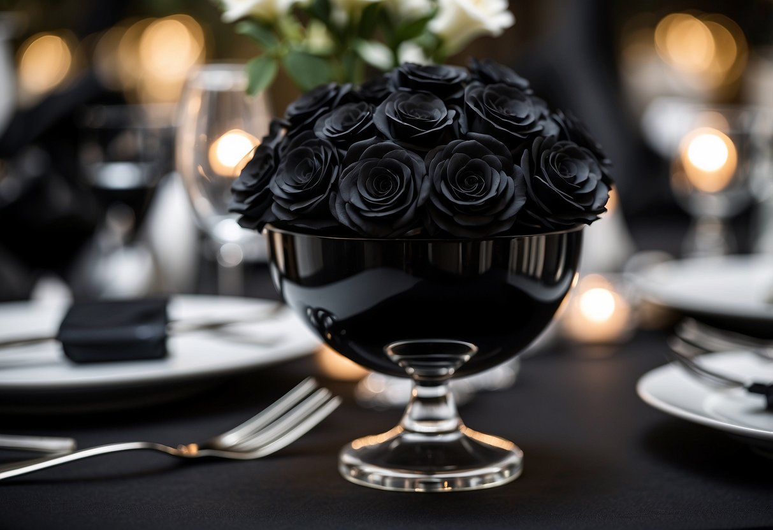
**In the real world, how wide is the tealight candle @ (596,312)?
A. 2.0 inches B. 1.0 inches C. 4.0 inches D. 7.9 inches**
A. 2.0 inches

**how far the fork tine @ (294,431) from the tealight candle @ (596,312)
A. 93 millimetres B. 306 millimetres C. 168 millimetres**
B. 306 millimetres

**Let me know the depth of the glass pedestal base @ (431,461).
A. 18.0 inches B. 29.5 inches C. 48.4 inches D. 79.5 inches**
B. 29.5 inches

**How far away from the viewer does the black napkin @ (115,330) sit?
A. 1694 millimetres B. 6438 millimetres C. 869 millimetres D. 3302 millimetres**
C. 869 millimetres

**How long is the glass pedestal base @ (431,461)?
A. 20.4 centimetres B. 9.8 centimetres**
B. 9.8 centimetres

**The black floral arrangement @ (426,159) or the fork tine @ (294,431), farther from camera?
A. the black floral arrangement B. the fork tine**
B. the fork tine

